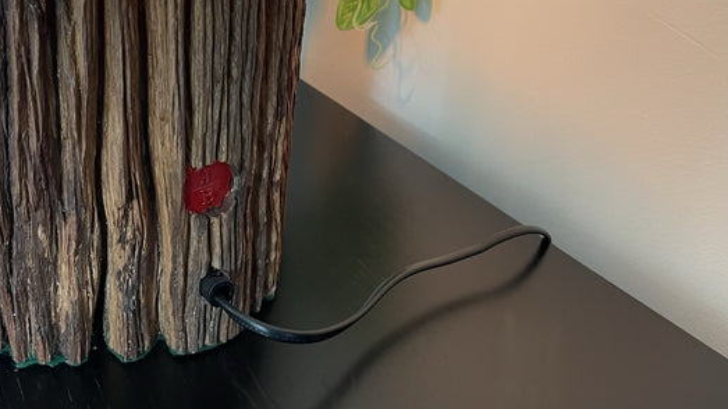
**Question:** I'd like the distance from the camera to the black power cord at (304, 337). In centimeters, please. A rough figure will do.
**Answer:** 48

**Question:** 6 centimeters of clearance, enough for the red wax seal at (206, 187)? (yes/no)
**Answer:** yes

**Question:** Could you estimate how far the red wax seal at (206, 187) is from the camera? In centimeters, please. A rough figure will do.
**Answer:** 49

